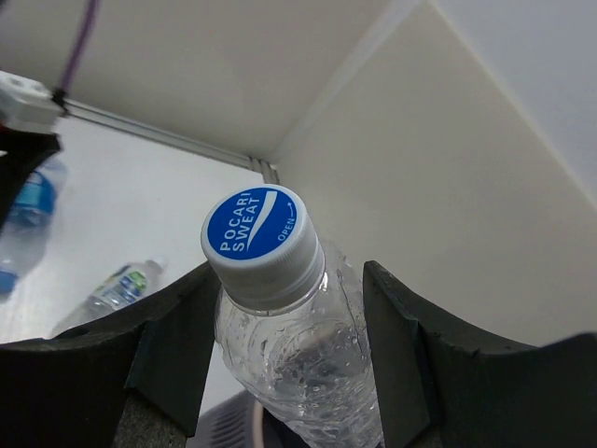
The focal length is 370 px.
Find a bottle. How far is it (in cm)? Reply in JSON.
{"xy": [135, 280], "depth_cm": 54.7}
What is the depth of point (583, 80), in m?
0.52
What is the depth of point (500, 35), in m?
0.62
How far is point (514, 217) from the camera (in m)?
0.54
